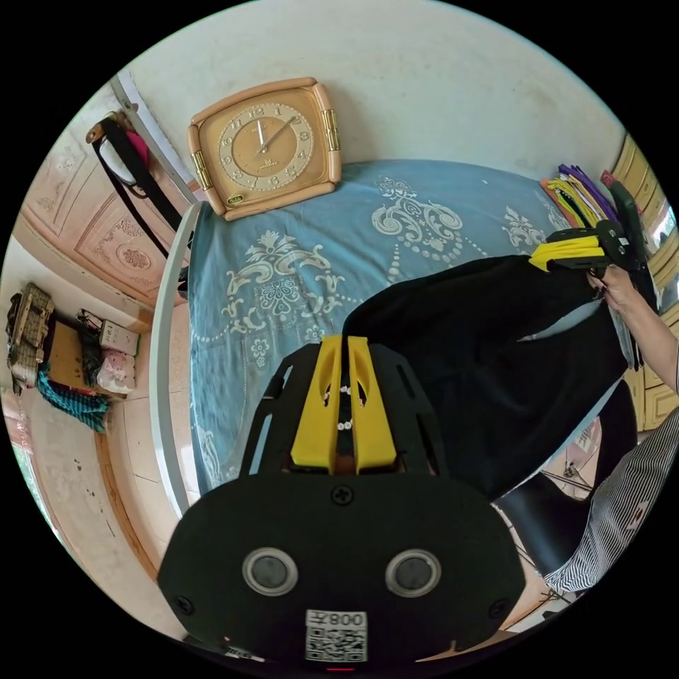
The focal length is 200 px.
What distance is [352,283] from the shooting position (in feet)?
1.384

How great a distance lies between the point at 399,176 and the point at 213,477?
3.292 ft

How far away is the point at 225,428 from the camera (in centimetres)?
35.7

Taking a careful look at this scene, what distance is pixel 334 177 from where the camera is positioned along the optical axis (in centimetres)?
46.2

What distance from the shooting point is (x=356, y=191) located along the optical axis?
0.499 m

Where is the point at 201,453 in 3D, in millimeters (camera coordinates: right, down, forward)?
(-323, 248, 345)

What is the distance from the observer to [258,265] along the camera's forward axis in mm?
455

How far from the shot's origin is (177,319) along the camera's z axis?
1175 millimetres

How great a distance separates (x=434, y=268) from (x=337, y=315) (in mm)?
254

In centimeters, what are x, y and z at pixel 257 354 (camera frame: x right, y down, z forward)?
(-17.7, 2.0, 39.5)

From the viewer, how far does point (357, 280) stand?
1.387 feet

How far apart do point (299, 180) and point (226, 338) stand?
19.93 inches

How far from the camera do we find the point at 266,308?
0.421m

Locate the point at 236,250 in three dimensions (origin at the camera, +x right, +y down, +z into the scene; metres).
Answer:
(-0.296, -0.265, 0.473)

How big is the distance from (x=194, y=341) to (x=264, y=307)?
0.207m

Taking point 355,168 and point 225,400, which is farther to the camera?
point 355,168

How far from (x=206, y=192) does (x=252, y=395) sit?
601mm

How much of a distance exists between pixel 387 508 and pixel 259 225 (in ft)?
2.134

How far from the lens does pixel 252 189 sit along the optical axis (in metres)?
0.461
